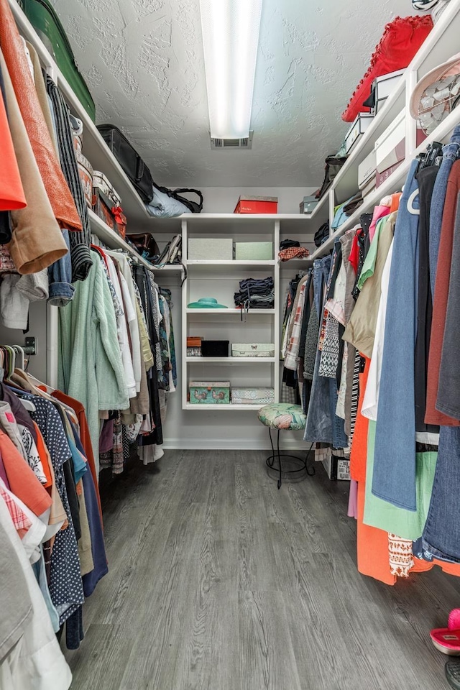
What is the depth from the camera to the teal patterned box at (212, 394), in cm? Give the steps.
Edges: (188, 392), (231, 392)
Real size across the view: about 37.6 cm
Size in the image = 231 - 188 = 43 px
Focal length: about 340 px
Depth = focal length * real size / size in the image = 340 * 37.6 / 43 = 297.3 cm
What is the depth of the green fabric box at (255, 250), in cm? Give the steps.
Edges: (234, 251), (273, 251)
Real size across the view: about 34.2 cm
Size in the image = 273 - 234 = 39 px
Depth = focal length * real size / size in the image = 340 * 34.2 / 39 = 298.2 cm
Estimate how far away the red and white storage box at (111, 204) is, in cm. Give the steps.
Edges: (101, 172), (123, 238)
Real size across the view: about 39.3 cm
Size in the image = sqrt((123 - 101)^2 + (238 - 172)^2) = 70 px
Depth = focal length * real size / size in the image = 340 * 39.3 / 70 = 190.9 cm
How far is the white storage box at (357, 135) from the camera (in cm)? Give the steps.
Edges: (372, 113), (346, 152)
Real size across the view: about 23.7 cm
Size in the image = sqrt((372 - 346)^2 + (152 - 113)^2) = 47 px
Depth = focal length * real size / size in the image = 340 * 23.7 / 47 = 171.4 cm
